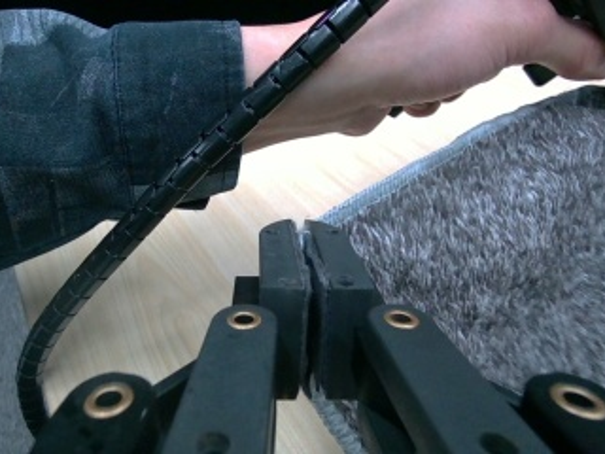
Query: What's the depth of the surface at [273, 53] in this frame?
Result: About 0.147 m
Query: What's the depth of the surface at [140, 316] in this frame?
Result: About 0.218 m
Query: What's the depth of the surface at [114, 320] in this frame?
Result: About 0.215 m
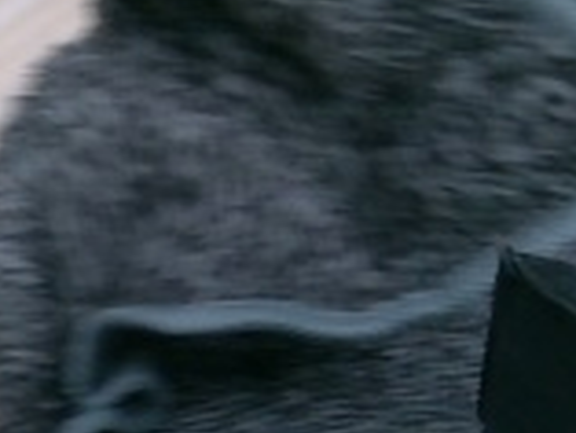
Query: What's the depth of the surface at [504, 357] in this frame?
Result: About 0.099 m
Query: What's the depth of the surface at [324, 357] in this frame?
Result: About 0.158 m
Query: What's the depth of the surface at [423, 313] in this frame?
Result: About 0.166 m
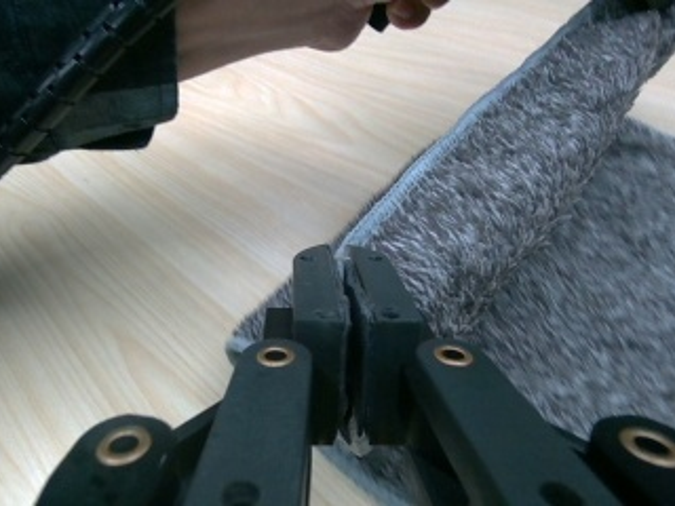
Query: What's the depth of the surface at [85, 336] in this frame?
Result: About 0.183 m
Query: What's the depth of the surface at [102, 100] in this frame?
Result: About 0.146 m
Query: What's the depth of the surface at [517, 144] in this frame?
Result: About 0.182 m
